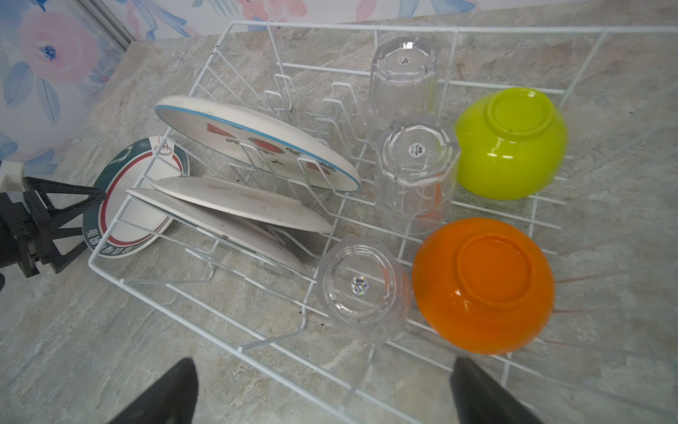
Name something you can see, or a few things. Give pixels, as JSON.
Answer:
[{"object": "dish rack", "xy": [460, 33]}]

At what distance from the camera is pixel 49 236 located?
1.047 ft

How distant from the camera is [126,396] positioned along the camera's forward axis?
0.32 m

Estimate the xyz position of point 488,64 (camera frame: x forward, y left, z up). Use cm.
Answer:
(38.8, -20.5, 18.9)

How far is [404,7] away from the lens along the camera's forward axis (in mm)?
464

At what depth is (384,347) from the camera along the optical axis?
0.922ft

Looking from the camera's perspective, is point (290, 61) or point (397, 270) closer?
point (397, 270)

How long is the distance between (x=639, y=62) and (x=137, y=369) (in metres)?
0.70

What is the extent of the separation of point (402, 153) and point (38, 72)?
2.502ft

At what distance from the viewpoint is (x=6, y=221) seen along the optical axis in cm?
29.1

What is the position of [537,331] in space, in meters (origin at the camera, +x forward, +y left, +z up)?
(0.218, -0.156, -0.088)

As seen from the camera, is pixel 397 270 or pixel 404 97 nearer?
pixel 397 270

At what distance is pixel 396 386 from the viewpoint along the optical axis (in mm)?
266

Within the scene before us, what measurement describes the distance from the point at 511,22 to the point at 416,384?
46.7 cm

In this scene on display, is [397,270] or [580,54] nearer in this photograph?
[397,270]

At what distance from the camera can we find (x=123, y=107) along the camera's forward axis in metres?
0.55

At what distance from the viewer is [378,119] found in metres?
0.30

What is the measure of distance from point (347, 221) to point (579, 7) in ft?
1.37
